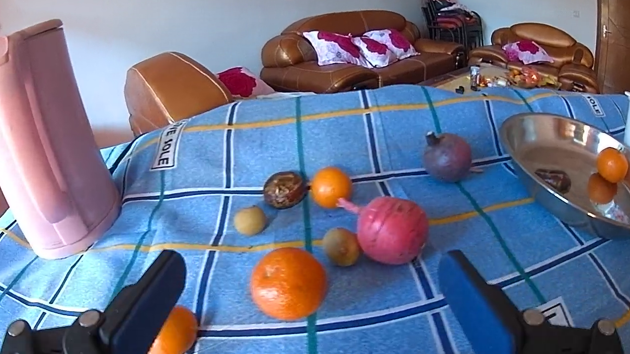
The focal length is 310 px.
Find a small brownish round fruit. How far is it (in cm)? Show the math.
Pixel: (341, 247)
Edge pixels: (335, 228), (347, 266)
Size in pixels = sqrt((347 - 335)^2 + (266 - 228)^2) = 40 px
Physical size: about 2.9 cm
Distance = focal length * physical size / size in pixels = 310 * 2.9 / 40 = 22.5 cm
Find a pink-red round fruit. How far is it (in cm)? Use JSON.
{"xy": [393, 231], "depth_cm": 18.6}
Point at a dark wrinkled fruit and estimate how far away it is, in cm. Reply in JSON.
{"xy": [283, 190], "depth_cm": 27.7}
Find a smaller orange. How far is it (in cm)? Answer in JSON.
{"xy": [173, 334], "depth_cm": 14.5}
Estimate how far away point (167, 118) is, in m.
1.039
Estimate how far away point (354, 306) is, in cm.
18.1
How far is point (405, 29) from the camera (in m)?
3.246
